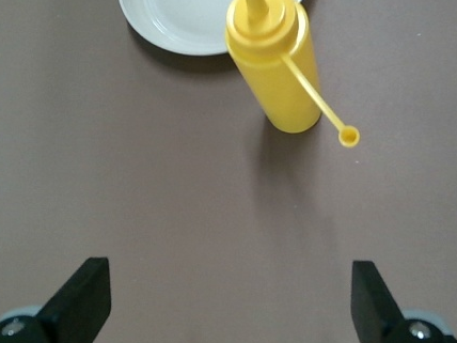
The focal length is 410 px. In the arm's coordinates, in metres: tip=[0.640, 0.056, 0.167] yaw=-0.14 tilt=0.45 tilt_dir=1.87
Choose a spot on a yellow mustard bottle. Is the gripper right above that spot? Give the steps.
Yellow mustard bottle: pixel (267, 24)
Going straight down, the gripper lands at: (290, 255)
Gap right in the picture ≈ 0.013 m, after correcting for the viewing angle (in raw pixels, the point is left of the landing spot)
Gap up in the picture ≈ 0.117 m
Picture right, in the arm's axes = (cos(yaw), sin(yaw)) = (cos(-0.14), sin(-0.14)) = (0.990, -0.140)
Picture up, in the arm's axes = (-sin(yaw), cos(yaw)) = (0.140, 0.990)
Move = gap right × picture right + gap up × picture up = 0.013 × (0.990, -0.140) + 0.117 × (0.140, 0.990) = (0.029, 0.114) m
Target = tip + move = (0.640, 0.056) + (0.029, 0.114) = (0.669, 0.170) m
Distance to move = √(0.029² + 0.114²) = 0.118 m
Lined up (within 0.02 m)? 0.118 ≥ 0.02, so no
